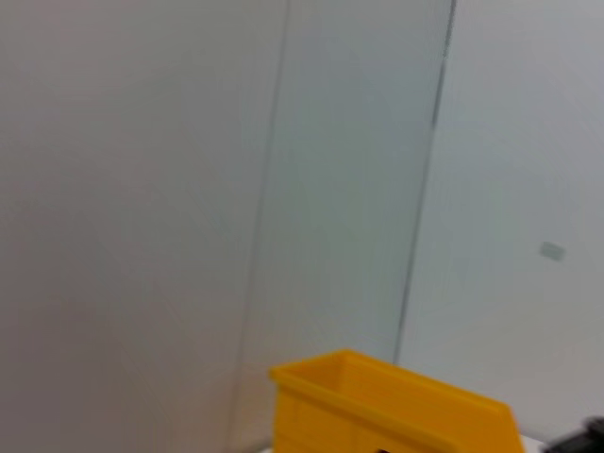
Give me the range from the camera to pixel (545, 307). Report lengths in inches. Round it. 32in.
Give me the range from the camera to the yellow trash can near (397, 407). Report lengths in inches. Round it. 24in.
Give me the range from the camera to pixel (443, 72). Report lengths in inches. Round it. 35in.
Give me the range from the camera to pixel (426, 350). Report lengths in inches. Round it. 36in.
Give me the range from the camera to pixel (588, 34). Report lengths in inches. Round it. 31in.
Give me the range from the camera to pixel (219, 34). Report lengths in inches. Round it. 20in.
